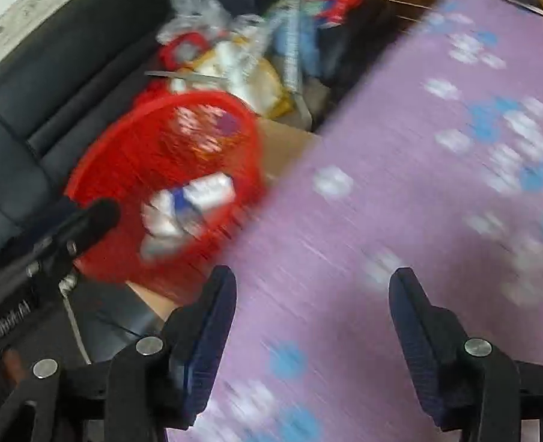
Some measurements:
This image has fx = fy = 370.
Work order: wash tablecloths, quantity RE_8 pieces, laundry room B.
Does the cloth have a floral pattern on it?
Yes, it is patterned with flowers.
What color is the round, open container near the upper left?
The container is red.
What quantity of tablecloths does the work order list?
RE_8 pieces
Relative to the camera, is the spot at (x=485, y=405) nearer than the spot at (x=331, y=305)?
Yes
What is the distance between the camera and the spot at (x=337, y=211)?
25.7 cm
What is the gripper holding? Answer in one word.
Nothing
